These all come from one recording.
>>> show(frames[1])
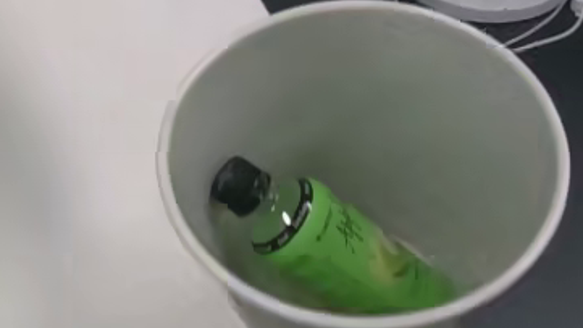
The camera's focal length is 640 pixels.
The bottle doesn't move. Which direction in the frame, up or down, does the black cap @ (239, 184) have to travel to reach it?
down
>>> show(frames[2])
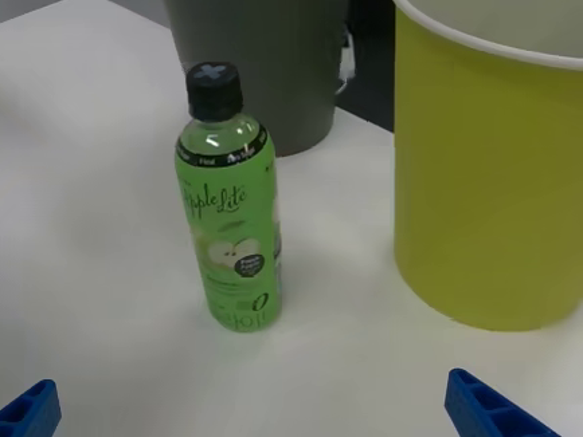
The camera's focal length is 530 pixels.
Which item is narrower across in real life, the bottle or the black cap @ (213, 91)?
the black cap
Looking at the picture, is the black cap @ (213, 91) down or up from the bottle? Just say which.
up
